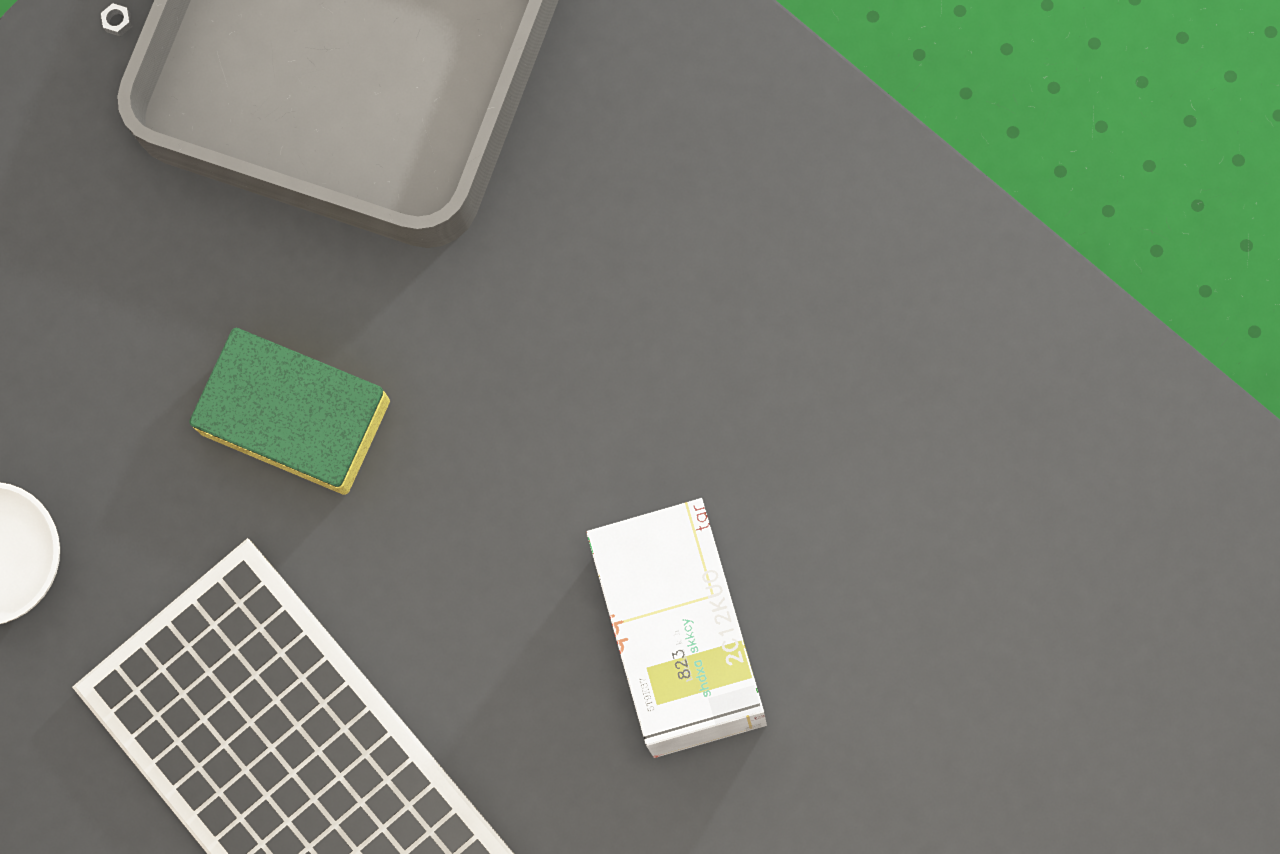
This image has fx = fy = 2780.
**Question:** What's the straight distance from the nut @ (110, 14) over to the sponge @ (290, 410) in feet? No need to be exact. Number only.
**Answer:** 1

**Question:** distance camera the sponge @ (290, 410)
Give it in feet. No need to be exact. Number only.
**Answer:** 5

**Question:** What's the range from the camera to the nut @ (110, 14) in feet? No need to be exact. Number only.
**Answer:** 6

